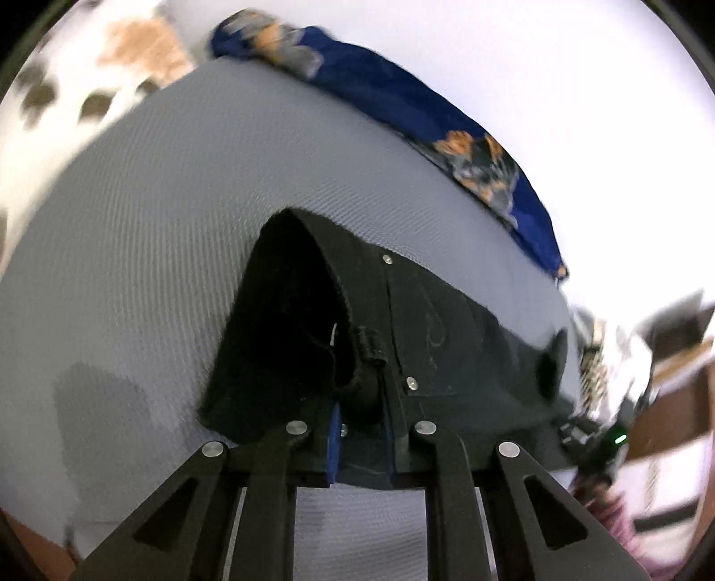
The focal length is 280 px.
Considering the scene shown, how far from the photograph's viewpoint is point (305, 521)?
151mm

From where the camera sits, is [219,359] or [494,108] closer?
[219,359]

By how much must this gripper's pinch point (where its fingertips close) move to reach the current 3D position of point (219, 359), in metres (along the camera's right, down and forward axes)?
(-0.091, 0.004, 0.033)

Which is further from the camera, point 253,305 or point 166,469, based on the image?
point 253,305

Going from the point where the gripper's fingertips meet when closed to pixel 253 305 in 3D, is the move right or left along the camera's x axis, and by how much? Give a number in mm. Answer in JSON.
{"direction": "left", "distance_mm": 72}

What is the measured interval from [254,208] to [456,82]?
1.542 feet

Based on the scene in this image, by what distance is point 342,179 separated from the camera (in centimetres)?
30.0

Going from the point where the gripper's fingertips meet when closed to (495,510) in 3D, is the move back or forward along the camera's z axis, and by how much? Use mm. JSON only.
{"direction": "back", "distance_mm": 79}

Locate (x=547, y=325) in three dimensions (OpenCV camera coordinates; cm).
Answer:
(45.0, 5.6, 53.9)

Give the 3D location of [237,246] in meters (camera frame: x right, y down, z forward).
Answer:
(-0.094, -0.043, 0.200)

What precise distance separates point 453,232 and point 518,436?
323 mm

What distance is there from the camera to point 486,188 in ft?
1.57

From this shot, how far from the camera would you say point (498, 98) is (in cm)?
38.7

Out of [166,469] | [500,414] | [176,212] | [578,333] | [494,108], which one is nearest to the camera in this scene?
[166,469]

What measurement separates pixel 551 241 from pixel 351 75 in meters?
0.62

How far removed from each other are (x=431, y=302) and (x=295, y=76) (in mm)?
422

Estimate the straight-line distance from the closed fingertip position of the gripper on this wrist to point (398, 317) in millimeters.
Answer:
106

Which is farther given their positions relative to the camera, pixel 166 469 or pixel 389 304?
pixel 389 304

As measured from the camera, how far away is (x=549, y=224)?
0.56m

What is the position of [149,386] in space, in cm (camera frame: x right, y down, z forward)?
(-13.0, 5.3, 13.0)

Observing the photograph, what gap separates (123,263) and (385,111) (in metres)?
0.43

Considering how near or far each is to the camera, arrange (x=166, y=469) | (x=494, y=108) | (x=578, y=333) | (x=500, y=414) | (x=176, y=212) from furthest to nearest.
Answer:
1. (x=578, y=333)
2. (x=494, y=108)
3. (x=500, y=414)
4. (x=176, y=212)
5. (x=166, y=469)

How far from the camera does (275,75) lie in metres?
0.31

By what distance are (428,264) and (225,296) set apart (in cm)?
23.8

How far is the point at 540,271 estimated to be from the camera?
641mm

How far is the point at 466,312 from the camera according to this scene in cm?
30.3

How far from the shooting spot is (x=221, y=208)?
202mm
